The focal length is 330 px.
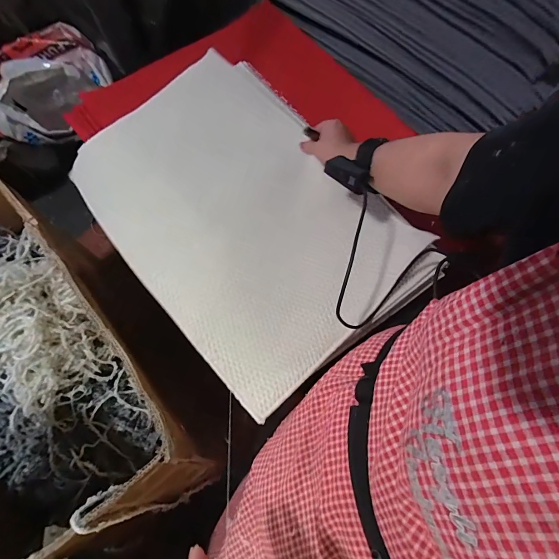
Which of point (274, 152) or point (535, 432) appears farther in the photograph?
point (274, 152)

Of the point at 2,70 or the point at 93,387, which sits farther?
the point at 2,70

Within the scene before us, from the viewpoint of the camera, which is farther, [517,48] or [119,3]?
[119,3]

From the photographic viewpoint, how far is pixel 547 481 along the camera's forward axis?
0.138 metres

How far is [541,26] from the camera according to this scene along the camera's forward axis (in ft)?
1.738

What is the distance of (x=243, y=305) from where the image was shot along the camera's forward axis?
51.4 cm

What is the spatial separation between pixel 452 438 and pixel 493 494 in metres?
0.027

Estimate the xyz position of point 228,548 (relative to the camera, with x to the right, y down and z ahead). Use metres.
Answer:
(-0.067, 0.355, 0.434)

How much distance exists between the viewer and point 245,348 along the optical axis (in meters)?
0.491

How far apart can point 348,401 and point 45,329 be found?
517mm

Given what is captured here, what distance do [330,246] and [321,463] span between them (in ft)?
1.113

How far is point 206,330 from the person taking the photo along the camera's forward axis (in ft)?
1.638

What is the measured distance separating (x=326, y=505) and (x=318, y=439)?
0.064m

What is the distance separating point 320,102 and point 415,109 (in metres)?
0.270

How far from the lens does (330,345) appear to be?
498mm

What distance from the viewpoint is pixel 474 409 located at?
0.167 m

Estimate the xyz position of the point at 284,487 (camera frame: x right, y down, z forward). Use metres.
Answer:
(0.006, 0.236, 0.375)

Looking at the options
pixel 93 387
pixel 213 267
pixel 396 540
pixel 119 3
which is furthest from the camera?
pixel 119 3

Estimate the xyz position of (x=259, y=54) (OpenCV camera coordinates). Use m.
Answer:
(-0.056, -0.626, 0.918)

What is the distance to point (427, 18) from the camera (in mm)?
685

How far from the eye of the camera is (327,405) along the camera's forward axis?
379 millimetres

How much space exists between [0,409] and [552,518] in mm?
762

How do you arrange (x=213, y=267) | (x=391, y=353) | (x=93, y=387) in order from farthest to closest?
(x=93, y=387)
(x=213, y=267)
(x=391, y=353)
